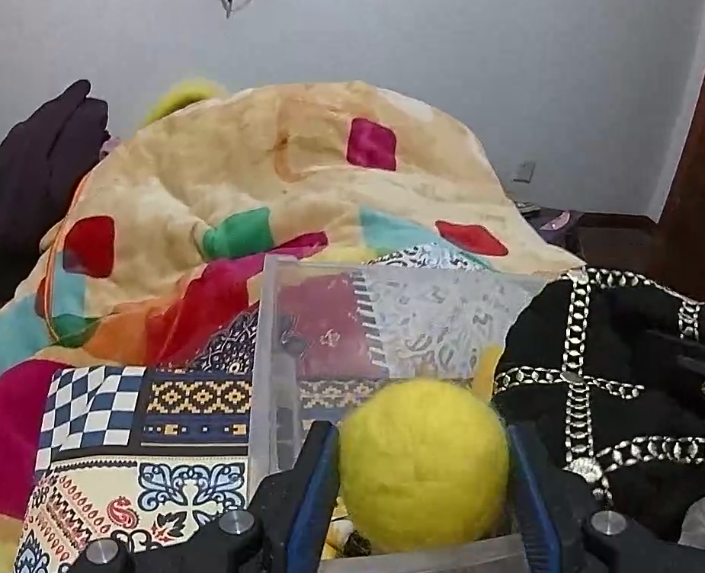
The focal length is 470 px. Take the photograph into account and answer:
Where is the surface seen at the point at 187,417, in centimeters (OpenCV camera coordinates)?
(-8.7, 6.6, 22.7)

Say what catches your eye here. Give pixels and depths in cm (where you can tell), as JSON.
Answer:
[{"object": "patterned quilt", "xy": [116, 425], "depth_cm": 21.3}, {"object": "fuzzy yellow ball", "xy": [422, 461], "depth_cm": 9.5}, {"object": "clear plastic box", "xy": [306, 312]}, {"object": "black fabric", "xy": [609, 372], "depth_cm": 13.8}]

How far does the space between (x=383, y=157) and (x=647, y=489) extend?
27.01 inches

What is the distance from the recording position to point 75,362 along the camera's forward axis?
38.9 cm

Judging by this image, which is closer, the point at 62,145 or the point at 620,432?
the point at 620,432

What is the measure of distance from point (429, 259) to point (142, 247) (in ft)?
1.310

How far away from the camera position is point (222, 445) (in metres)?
0.213

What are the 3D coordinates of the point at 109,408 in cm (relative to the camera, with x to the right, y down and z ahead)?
(-13.4, 6.2, 22.4)

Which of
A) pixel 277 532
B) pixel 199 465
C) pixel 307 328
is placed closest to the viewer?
pixel 277 532

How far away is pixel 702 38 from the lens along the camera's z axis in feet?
4.954

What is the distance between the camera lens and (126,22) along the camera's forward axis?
1165mm

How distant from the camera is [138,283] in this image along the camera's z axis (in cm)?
55.8

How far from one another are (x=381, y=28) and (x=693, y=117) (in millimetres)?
1526

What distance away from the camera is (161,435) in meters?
0.213

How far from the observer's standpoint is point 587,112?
1.691m

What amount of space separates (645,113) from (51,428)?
2.300 metres

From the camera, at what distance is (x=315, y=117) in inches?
27.88

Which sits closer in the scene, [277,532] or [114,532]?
[277,532]
